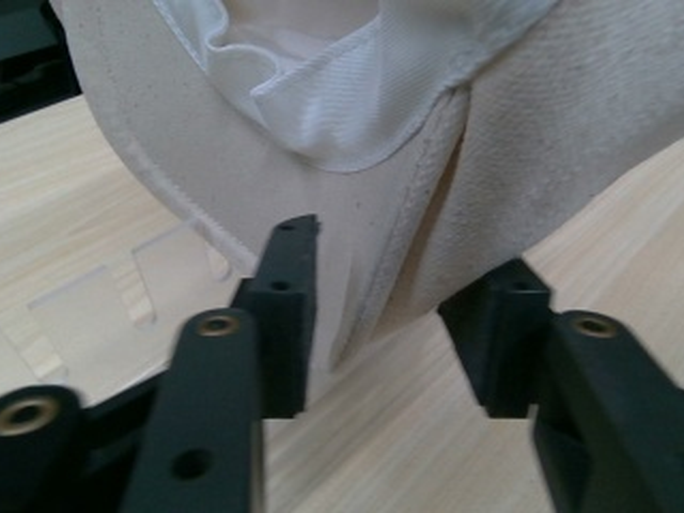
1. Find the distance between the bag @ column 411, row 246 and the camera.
~8.6 centimetres
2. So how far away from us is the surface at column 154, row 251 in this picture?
~18.5 centimetres
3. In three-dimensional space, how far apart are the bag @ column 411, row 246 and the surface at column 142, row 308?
~14.8 centimetres
